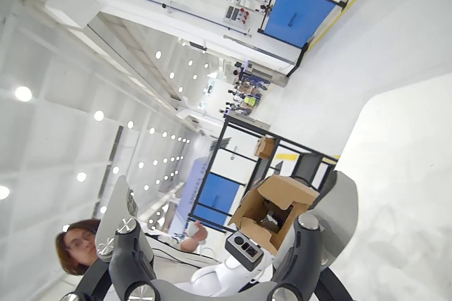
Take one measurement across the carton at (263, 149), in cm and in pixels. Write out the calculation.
True span ≈ 16.7 cm
Edges: (261, 158), (268, 137)
Apparent span = √((268 - 261)² + (158 - 137)²) = 22 px
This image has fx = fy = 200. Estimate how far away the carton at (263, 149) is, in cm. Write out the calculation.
Distance from the camera = focal length × true span / apparent span = 200 × 16.7 / 22 = 151.8 cm
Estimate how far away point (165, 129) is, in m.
6.18
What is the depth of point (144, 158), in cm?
599.6
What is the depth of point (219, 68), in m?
5.51
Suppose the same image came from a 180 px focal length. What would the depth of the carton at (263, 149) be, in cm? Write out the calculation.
Distance from the camera = focal length × true span / apparent span = 180 × 16.7 / 22 = 136.6 cm
